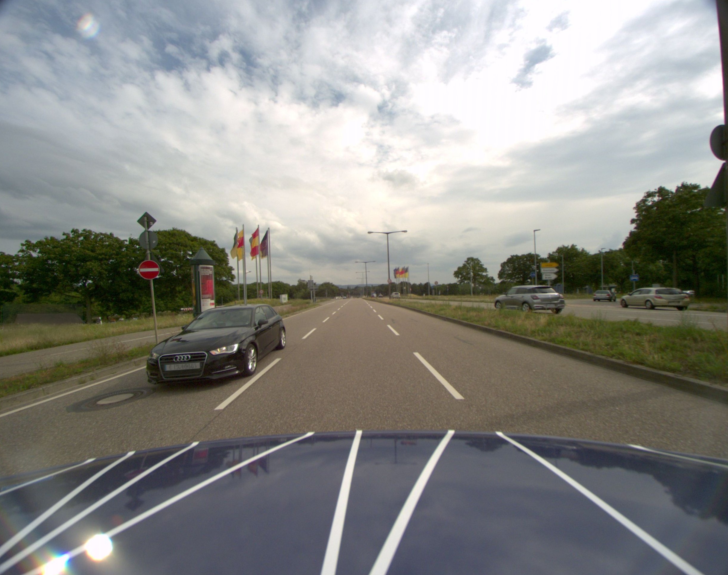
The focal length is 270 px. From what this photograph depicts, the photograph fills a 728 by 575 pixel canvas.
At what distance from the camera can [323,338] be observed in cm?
1028

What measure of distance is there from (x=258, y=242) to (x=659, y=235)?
6885 centimetres

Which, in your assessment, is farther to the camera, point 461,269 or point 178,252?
point 461,269

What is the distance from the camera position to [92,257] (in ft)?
106

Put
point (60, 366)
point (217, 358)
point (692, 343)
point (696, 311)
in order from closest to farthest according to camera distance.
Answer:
point (217, 358)
point (692, 343)
point (60, 366)
point (696, 311)

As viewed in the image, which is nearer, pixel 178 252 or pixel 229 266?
pixel 178 252

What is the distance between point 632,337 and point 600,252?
194 feet

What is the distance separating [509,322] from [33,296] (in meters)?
50.6

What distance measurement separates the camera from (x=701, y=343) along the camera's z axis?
546cm

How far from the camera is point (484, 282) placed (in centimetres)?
7156

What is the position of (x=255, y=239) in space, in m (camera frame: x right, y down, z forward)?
(-27.24, -11.87, 68.04)

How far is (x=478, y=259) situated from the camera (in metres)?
71.8

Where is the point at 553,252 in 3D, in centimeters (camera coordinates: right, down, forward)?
(4775, -858, 6995)

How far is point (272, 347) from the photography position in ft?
28.6

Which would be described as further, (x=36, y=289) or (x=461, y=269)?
(x=461, y=269)

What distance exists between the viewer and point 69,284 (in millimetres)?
30998

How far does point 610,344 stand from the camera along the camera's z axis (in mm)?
6700

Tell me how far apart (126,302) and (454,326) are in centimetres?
4853

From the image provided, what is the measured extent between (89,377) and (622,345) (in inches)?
482

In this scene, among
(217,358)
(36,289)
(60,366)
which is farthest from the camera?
(36,289)

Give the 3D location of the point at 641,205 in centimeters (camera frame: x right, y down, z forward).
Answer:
(2949, -860, 2974)

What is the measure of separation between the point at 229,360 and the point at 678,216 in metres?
41.4

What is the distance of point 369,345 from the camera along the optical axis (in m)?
9.09
